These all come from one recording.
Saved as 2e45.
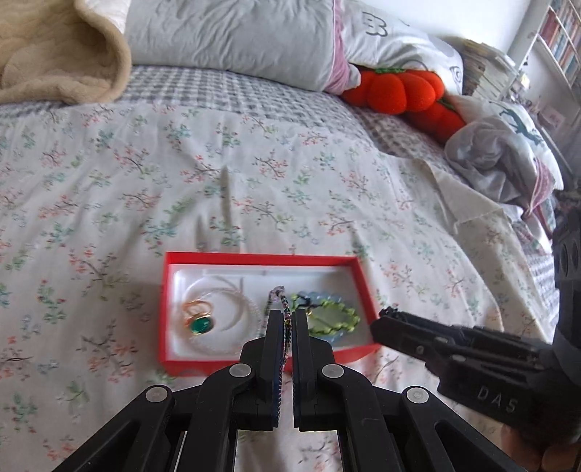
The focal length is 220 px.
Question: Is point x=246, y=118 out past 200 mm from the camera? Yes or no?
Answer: yes

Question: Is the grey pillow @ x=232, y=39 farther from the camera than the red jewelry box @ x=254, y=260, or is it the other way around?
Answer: grey pillow

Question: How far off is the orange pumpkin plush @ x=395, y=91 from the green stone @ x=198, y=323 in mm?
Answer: 784

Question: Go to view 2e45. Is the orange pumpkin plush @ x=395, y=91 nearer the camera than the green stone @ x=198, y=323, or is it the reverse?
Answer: green stone

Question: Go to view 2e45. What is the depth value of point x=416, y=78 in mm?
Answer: 635

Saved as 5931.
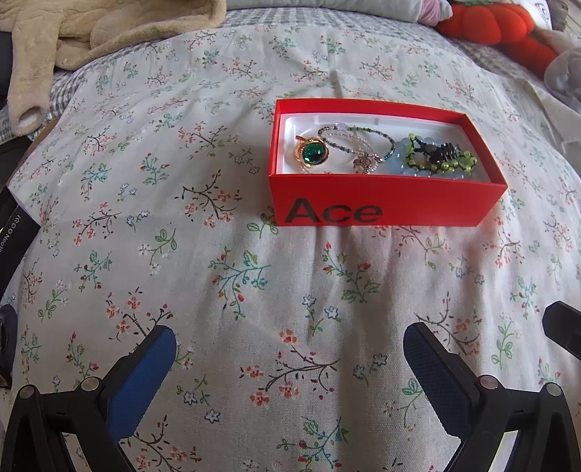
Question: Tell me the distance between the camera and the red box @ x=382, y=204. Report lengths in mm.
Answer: 178

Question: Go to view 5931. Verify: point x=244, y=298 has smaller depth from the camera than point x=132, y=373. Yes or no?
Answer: no

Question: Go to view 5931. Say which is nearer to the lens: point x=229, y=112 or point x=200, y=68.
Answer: point x=229, y=112

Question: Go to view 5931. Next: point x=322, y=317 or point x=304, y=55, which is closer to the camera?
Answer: point x=322, y=317

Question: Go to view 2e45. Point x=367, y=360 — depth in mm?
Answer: 253

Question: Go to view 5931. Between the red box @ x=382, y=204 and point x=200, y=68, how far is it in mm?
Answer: 411

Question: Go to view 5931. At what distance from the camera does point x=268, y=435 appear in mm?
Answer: 129

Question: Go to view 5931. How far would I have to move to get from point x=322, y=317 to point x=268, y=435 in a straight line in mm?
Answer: 85

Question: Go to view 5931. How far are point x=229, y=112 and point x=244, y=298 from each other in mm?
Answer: 224

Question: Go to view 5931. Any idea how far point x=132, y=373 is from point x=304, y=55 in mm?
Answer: 456

